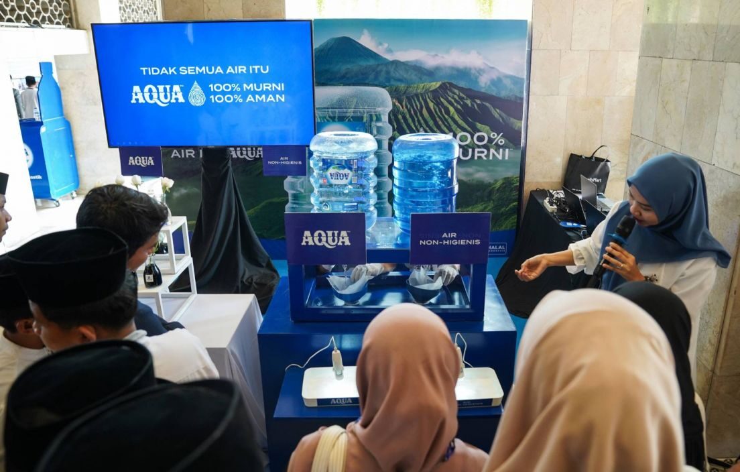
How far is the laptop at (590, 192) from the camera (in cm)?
493.4
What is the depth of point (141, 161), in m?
4.340
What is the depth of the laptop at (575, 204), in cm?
516.0
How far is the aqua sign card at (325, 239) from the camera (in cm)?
272.7
